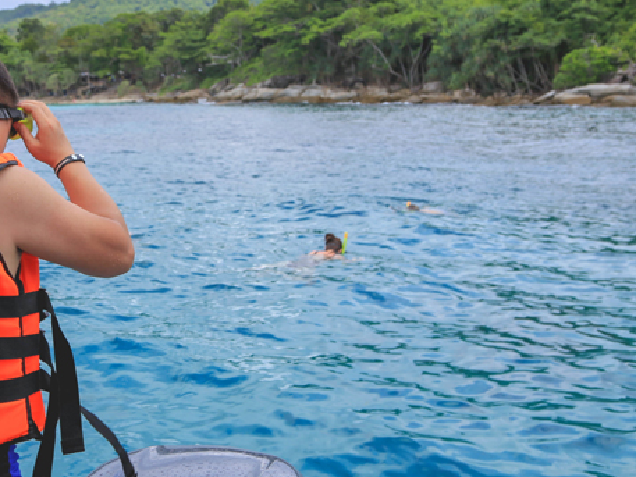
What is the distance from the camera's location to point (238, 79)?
69.0 m

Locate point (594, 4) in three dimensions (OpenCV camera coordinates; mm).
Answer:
(15175, -13058, 42998)

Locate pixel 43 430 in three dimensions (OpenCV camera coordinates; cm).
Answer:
(-60, 42, 158)

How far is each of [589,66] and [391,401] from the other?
40558 mm

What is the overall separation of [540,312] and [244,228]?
4886 mm

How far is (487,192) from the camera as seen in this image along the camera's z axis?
1312cm

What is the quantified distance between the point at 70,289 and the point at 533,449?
526 centimetres

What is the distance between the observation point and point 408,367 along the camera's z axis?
541cm

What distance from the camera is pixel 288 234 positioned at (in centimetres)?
995

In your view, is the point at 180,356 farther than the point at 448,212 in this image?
No

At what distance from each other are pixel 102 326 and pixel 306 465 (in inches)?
121

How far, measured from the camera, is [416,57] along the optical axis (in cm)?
5478

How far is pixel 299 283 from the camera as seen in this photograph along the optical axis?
7.57 meters

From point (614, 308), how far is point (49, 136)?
19.6 ft

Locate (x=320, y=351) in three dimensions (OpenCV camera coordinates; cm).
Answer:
(0, 85, 574)

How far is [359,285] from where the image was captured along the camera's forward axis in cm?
744

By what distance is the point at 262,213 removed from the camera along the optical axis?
38.0 feet

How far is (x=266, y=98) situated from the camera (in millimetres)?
62219

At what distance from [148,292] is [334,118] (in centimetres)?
2987

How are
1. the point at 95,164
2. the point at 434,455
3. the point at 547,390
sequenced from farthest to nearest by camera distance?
the point at 95,164 > the point at 547,390 > the point at 434,455

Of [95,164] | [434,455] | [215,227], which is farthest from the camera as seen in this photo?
[95,164]

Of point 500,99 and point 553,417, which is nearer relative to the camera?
point 553,417
